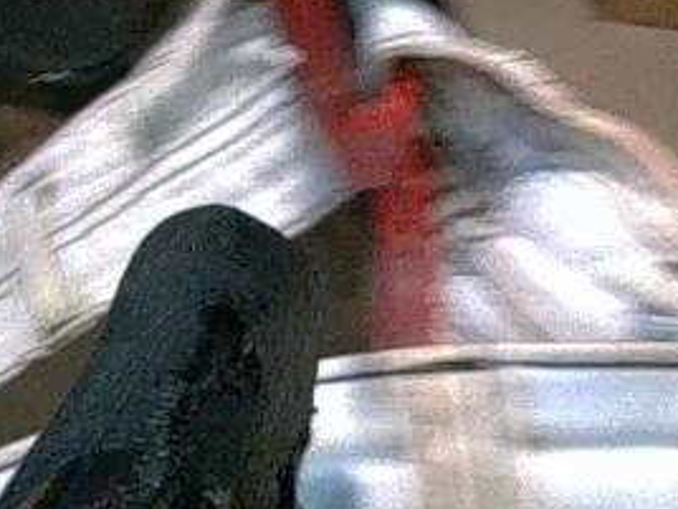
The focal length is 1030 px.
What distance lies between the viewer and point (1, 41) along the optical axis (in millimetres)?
916

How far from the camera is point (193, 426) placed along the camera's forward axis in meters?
0.072

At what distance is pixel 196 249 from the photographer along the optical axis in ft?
0.282

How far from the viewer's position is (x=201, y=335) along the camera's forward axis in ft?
0.247

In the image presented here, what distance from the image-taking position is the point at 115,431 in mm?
66

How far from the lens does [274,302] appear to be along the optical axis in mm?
83

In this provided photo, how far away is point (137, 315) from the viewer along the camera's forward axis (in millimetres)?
78
